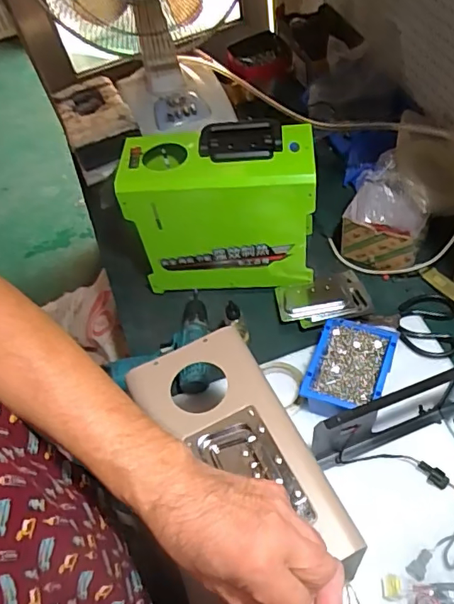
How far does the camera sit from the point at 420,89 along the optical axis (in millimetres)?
1078

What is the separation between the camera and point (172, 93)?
3.993 ft

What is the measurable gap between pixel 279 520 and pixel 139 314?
668 mm

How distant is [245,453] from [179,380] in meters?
0.32

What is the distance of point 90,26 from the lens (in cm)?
105.1

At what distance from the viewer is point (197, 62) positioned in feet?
4.20

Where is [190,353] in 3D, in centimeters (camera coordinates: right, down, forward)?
(-3.7, 6.2, 55.6)

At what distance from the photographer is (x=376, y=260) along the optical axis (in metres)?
0.91

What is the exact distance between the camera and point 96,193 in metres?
1.10

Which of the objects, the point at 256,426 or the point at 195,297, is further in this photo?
the point at 195,297

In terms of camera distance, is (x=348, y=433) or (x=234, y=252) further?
(x=234, y=252)

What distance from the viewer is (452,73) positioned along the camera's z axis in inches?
37.42

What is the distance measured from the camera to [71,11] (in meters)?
1.02

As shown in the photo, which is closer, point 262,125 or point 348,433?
point 348,433

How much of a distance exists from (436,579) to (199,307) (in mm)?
572

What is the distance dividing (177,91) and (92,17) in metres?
0.26

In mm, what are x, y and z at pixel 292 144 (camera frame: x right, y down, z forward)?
(107, -233, 789)

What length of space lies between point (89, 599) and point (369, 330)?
58.9cm

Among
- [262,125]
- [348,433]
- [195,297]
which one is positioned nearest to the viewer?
[348,433]

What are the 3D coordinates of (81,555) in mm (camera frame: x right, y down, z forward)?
(-98, 177, 334)

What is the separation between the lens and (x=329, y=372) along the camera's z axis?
0.75 meters

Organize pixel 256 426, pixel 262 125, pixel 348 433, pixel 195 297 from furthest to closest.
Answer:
pixel 195 297
pixel 262 125
pixel 348 433
pixel 256 426

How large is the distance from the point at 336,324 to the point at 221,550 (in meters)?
0.55
